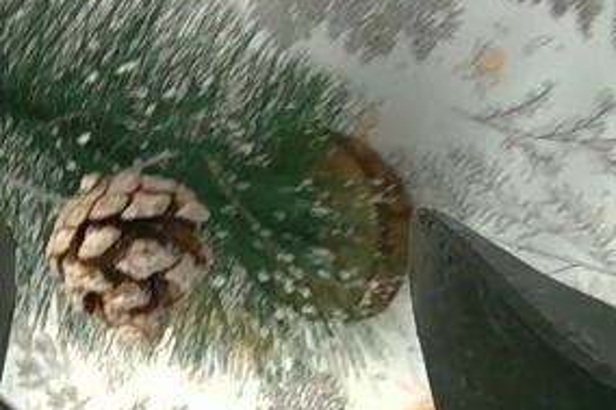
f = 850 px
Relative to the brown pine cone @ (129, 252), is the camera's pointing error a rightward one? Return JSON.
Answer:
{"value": "yes"}
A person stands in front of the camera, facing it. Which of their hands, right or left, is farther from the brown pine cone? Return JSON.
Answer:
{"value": "left"}
